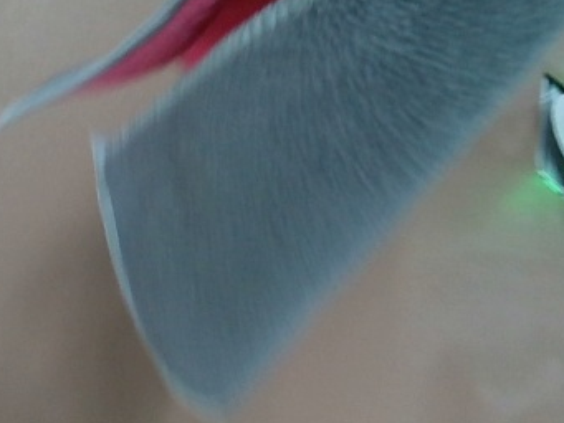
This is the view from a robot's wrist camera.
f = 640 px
Q1. Report the depth value at point [91, 285].
A1. 0.437 metres

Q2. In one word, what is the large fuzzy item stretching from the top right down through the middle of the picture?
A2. Cloth

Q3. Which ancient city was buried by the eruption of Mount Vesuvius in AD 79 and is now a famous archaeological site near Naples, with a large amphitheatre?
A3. Pompeii

Q4. Please tell me the depth of point [561, 356] as seen from the camera.
A4. 0.739 metres

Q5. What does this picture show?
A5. A blurry close-up shows a grey, fuzzy piece of fabric over a brownish surface, with something red at the top and a green glow at the right edge.

Q6. Depth-wise, which is further back, the towel at [348, 157] or point [558, 0]?
A6. The towel at [348, 157]

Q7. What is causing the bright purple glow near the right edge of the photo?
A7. The glow near the right edge is green, not purple.

Q8. What's the as-the-crow-flies distance from the towel at [348, 157] to point [440, 412]?
A8. 0.488 metres

